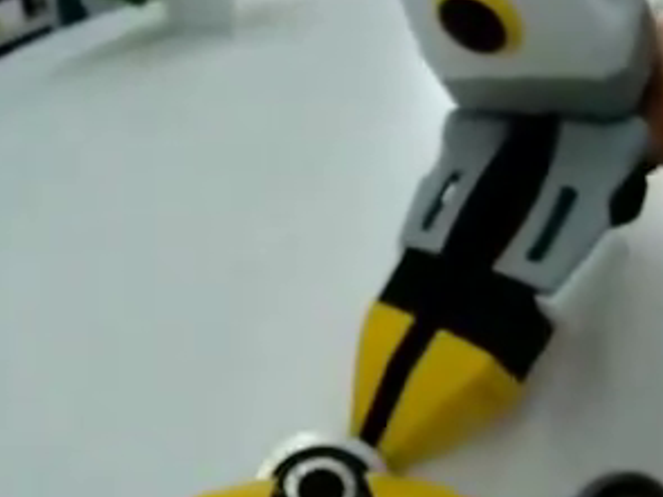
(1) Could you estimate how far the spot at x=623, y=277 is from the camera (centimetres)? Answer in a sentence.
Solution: The distance from the camera to the spot at x=623, y=277 is 21 centimetres.
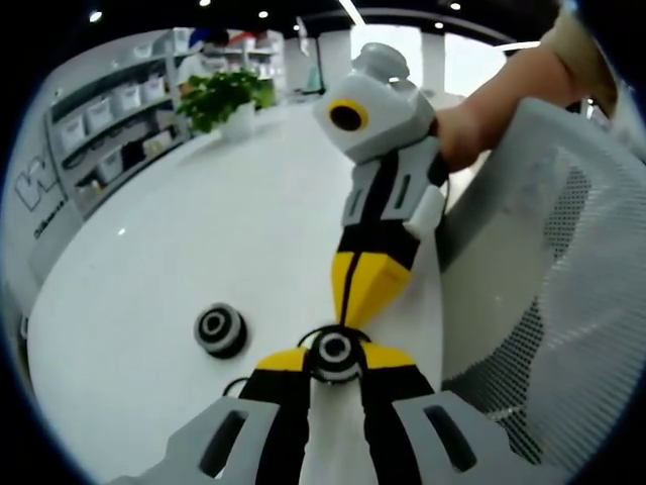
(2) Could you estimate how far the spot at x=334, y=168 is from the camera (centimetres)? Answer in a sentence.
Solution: The distance from the camera to the spot at x=334, y=168 is 36 centimetres.
